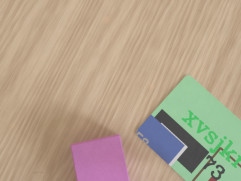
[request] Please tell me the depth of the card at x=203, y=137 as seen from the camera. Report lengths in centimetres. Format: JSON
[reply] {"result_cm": 17.3}
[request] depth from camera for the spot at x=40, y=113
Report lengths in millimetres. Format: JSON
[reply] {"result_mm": 167}
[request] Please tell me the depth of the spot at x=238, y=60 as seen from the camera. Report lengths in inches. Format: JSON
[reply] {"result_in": 7.2}
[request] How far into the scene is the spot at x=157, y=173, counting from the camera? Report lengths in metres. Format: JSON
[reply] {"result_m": 0.167}
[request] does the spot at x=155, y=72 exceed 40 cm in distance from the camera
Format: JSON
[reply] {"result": false}
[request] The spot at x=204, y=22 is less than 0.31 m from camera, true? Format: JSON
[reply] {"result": true}
